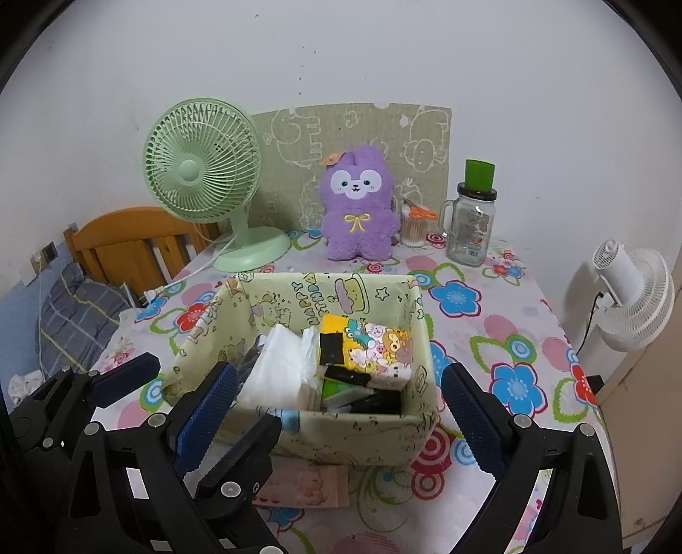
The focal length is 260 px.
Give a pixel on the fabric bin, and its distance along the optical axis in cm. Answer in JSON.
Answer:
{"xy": [299, 439], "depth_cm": 15.5}

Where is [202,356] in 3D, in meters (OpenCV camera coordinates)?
(-0.119, 0.057, 0.203)

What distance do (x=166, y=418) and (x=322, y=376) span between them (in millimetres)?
133

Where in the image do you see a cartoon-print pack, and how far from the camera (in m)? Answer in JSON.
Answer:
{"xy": [371, 345], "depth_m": 0.200}

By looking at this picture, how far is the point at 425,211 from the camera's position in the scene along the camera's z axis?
44.2 cm

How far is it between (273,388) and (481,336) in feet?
0.85

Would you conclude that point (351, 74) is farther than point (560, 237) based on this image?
No

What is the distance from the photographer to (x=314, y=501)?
161 millimetres

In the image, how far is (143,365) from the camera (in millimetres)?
126

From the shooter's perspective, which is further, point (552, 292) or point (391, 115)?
point (552, 292)

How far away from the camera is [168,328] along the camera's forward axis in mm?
348

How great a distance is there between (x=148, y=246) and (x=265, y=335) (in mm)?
675

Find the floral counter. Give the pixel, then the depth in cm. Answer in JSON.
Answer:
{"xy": [503, 307], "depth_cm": 34.1}

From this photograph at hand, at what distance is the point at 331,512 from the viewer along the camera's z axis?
15.8cm

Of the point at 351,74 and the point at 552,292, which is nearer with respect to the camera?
the point at 351,74

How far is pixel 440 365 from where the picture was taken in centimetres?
27.3

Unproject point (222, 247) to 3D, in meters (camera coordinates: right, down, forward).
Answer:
(-0.249, -0.095, 0.518)

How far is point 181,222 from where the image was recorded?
1.933 ft

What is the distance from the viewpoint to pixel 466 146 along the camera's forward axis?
1.410ft

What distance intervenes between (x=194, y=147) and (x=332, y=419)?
38.4cm
